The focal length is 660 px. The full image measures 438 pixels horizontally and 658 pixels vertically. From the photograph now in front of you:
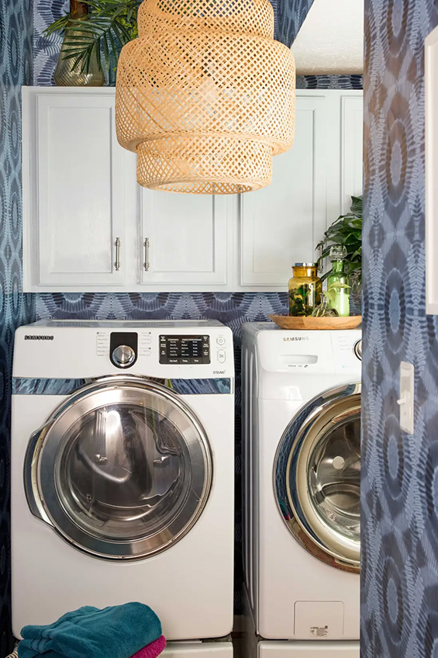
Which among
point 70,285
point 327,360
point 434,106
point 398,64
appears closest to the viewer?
point 434,106

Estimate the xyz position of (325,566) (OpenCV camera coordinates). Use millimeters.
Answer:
(350, 783, 2195)

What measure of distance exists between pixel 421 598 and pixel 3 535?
5.93ft

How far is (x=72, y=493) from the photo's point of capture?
7.29 ft

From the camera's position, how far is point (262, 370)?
2.21 metres

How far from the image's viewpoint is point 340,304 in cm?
233

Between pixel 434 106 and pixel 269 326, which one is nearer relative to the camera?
pixel 434 106

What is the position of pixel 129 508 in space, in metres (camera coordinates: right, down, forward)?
(-0.30, 0.60, 2.25)

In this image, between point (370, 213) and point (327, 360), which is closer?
point (370, 213)

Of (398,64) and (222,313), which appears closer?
(398,64)

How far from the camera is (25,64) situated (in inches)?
108

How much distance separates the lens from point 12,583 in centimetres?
220

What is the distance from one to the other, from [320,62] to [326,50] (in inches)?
6.6

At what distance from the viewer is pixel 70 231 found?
104 inches

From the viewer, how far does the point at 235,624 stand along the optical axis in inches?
116

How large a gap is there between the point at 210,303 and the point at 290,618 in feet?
4.45

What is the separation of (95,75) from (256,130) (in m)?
1.43

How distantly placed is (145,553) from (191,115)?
1425 millimetres

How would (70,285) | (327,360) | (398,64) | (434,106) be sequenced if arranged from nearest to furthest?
(434,106), (398,64), (327,360), (70,285)

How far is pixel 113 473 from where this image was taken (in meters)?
2.24

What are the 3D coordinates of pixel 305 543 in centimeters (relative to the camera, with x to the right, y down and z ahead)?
(29, 70, 219)

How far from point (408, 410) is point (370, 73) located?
0.67m

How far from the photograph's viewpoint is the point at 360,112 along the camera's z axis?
8.67 ft
